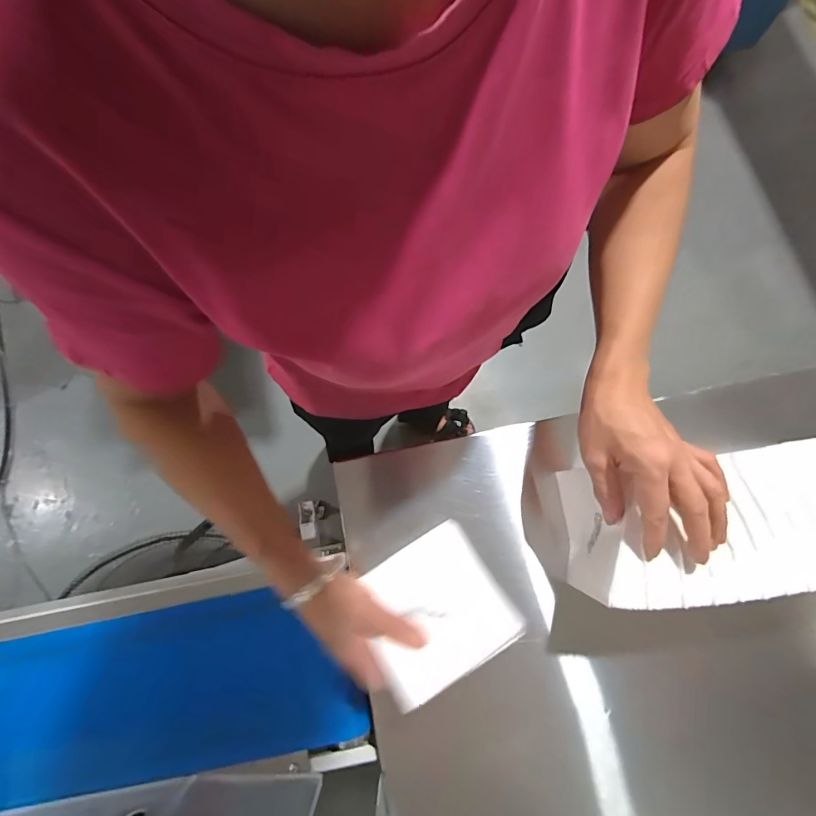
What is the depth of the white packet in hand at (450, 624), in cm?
38.0
